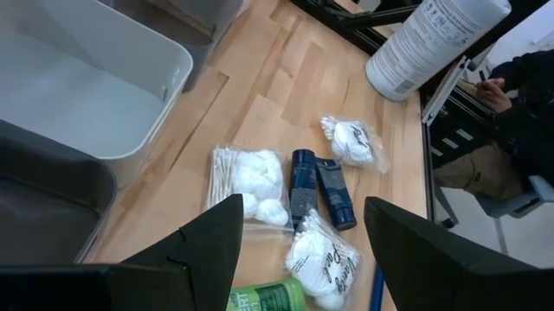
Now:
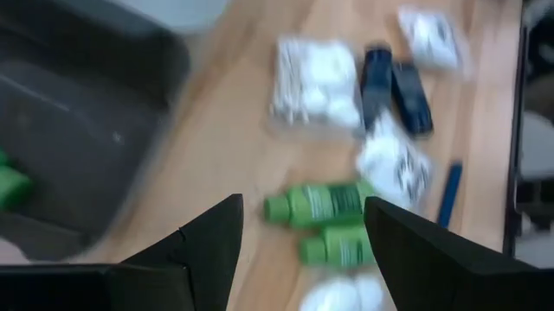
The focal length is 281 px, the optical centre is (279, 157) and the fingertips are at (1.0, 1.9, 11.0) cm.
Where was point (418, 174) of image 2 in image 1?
[345, 264]
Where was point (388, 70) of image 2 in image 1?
[313, 168]
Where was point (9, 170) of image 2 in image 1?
out of view
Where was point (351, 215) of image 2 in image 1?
out of view
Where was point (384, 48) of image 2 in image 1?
[308, 149]
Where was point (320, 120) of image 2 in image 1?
[251, 223]
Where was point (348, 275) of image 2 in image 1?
out of view
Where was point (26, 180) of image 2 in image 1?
out of view
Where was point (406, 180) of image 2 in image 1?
[334, 273]
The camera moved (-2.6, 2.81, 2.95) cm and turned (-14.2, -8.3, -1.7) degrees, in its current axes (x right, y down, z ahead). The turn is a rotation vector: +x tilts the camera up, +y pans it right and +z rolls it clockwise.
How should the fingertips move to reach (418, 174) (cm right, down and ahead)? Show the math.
Match in image 1: (345, 264)
Lens distortion: small
Corrected for the turn = (345, 264) rotated by (14.2, 8.3, 1.7) degrees = (382, 195)
Shift in x = 382 - 418 = -36 px
Pixels from centre = 382 - 279 = 103 px
Depth = (focal length × move right - pixels from centre × move ahead) / shift = (281 × (-2.6) - 103 × 2.95) / (-36) = (-730.6 - 303.85) / (-36) = -1034.45 / (-36) = 28.7 cm
Right of the camera = (x - centre x) × depth / focal length = (418 - 279) × 28.7 / 281 = 14.2 cm
Down from the camera = (y - centre y) × depth / focal length = (174 - 157) × 28.7 / 281 = 1.7 cm
Offset = (right, down, depth) - fingertips = (14.2, 1.7, 28.7) - (1.0, 1.9, 11.0) = (13.2, -0.2, 17.7) cm
If I closed now, would that point be between the fingertips? no
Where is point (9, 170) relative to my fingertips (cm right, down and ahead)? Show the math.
Match in image 1: out of view, so can't triangulate
Estimated depth ≈ 17.2 cm
Right of the camera ≈ -16.7 cm
Down from the camera ≈ 0.8 cm
Offset = (right, down, depth) - fingertips = (-16.7, 0.8, 17.2) - (1.0, 1.9, 11.0) = (-17.7, -1.1, 6.2) cm
If I closed now, would that point be between the fingertips? no
